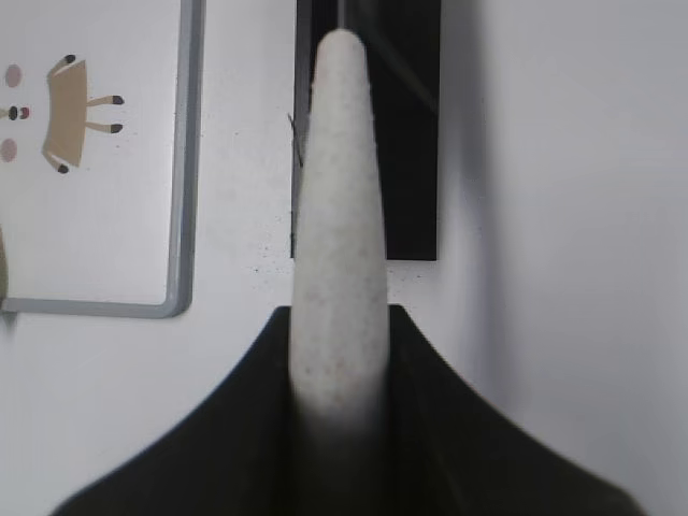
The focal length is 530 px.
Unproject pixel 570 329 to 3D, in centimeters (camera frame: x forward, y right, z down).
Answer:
(27.2, 11.5, 4.7)

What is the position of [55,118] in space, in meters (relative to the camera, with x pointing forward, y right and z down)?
(0.304, -0.166, -0.068)

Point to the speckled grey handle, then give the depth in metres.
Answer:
[342,194], 0.105 metres

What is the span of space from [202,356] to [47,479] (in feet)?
0.388

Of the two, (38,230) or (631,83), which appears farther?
(38,230)

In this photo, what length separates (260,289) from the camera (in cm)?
29.4

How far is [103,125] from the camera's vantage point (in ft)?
0.986

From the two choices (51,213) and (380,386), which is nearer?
(380,386)

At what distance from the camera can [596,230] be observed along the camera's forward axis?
271 mm

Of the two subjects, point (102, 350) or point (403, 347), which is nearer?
point (403, 347)

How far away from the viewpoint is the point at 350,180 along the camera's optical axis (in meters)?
0.107

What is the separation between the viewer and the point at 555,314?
0.897ft

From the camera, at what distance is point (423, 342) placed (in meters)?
0.098

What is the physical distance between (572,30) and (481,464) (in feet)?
0.880

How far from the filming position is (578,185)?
0.894 feet

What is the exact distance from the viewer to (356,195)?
10.6cm

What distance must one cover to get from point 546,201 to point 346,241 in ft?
0.670

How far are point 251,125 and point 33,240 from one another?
14.2 centimetres
